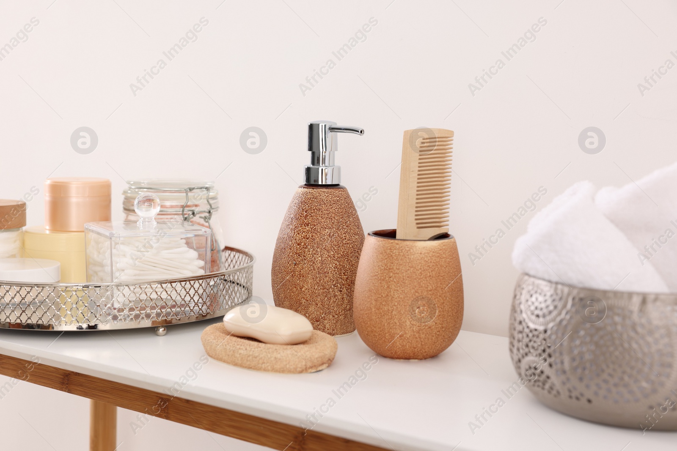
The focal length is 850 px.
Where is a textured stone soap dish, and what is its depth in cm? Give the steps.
Position in the image: (269, 352)
Edges: (203, 345), (333, 358)
Span in pixels = sqrt((333 - 203)**2 + (358 - 345)**2) = 131 px
Physical span ~ 10.8 cm
Distance from the camera = focal length * physical span / span in pixels = 850 * 10.8 / 131 = 70.1 cm
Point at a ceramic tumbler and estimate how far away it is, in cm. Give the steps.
Position in the image: (408, 295)
Edges: (406, 240), (410, 359)
Span in pixels = sqrt((410 - 406)**2 + (359 - 240)**2) = 119 px
Physical span ~ 10.1 cm
Distance from the camera = focal length * physical span / span in pixels = 850 * 10.1 / 119 = 72.1 cm
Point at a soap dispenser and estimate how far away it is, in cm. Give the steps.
Position in the image: (320, 240)
Edges: (316, 329), (324, 120)
Span in pixels = sqrt((324 - 316)**2 + (329 - 120)**2) = 209 px
Physical span ~ 19.5 cm
Distance from the camera = focal length * physical span / span in pixels = 850 * 19.5 / 209 = 79.3 cm
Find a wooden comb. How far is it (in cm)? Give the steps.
Position in the image: (425, 184)
Edges: (419, 238), (430, 128)
Span in pixels = sqrt((430 - 419)**2 + (238 - 128)**2) = 111 px
Physical span ~ 9.6 cm
Distance from the camera = focal length * physical span / span in pixels = 850 * 9.6 / 111 = 73.5 cm
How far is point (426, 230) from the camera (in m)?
0.745
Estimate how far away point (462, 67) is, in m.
0.829
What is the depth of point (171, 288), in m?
0.805
